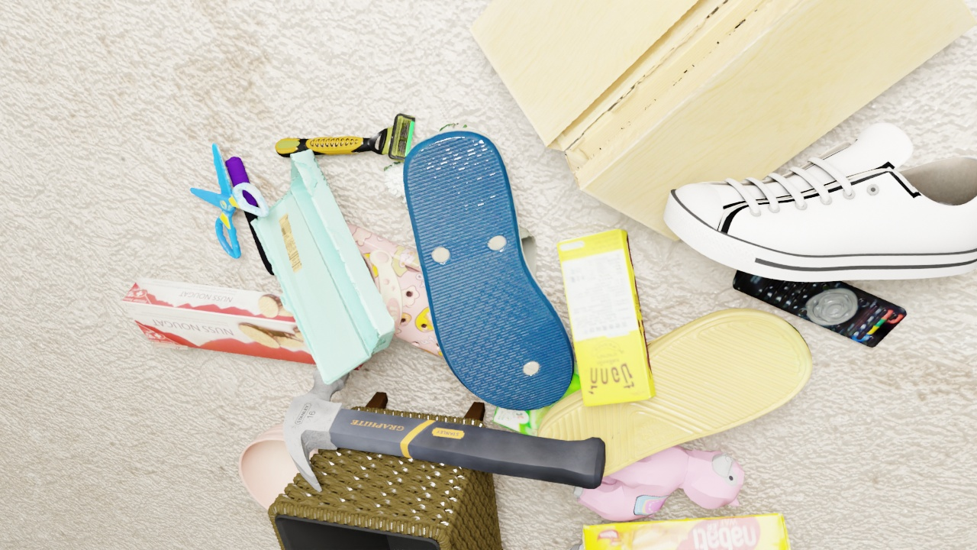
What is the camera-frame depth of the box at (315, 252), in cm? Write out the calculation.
Edges: (291, 154), (383, 348)
Physical span across the view: about 20.0 cm
Apparent span = sqrt((383 - 291)^2 + (348 - 154)^2) = 215 px
Focal length: about 700 px
Distance from the camera = focal length * physical span / apparent span = 700 * 20.0 / 215 = 65.1 cm
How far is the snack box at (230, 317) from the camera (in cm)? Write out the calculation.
Edges: (124, 307), (301, 332)
Physical span across the view: about 19.7 cm
Apparent span = sqrt((301 - 124)^2 + (332 - 307)^2) = 179 px
Distance from the camera = focal length * physical span / apparent span = 700 * 19.7 / 179 = 77.0 cm
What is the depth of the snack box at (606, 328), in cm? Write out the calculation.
Edges: (589, 235), (618, 403)
Physical span across the view: about 15.1 cm
Apparent span = sqrt((618 - 589)^2 + (403 - 235)^2) = 170 px
Distance from the camera = focal length * physical span / apparent span = 700 * 15.1 / 170 = 62.2 cm
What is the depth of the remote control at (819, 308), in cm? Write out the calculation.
Edges: (737, 271), (886, 335)
Physical span across the view: about 14.0 cm
Apparent span = sqrt((886 - 737)^2 + (335 - 271)^2) = 162 px
Distance from the camera = focal length * physical span / apparent span = 700 * 14.0 / 162 = 60.5 cm
